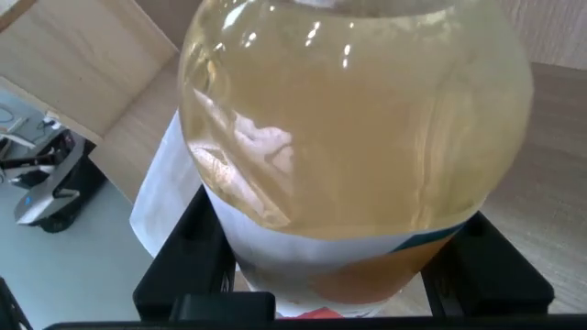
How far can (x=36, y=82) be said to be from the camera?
1.949 ft

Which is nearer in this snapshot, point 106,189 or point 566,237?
point 566,237

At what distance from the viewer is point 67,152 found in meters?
1.693

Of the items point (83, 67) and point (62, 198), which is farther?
point (62, 198)

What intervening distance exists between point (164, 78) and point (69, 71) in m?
0.197

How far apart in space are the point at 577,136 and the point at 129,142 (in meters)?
0.765

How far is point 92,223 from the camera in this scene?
1647 millimetres

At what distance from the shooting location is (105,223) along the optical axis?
1611 millimetres

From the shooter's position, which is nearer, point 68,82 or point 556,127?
point 556,127

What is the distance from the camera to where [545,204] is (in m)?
0.315

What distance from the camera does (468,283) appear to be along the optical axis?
66 millimetres

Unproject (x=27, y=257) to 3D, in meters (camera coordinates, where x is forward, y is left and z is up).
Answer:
(1.691, 1.507, -0.533)

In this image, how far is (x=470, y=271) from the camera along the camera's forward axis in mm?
66

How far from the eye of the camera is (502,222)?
1.056ft

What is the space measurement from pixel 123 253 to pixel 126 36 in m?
1.173

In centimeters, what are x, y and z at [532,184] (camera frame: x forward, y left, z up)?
(32.9, -26.7, -2.3)

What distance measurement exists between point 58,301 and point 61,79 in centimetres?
135.9

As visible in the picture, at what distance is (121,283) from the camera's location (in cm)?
137.7

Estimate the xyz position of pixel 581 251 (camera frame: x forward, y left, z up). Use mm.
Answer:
(285, -278, -85)

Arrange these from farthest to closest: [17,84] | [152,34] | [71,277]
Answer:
[71,277]
[152,34]
[17,84]

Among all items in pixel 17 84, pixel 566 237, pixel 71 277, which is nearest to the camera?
pixel 566 237

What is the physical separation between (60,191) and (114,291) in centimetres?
63.3

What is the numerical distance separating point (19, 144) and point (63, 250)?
1.218 meters
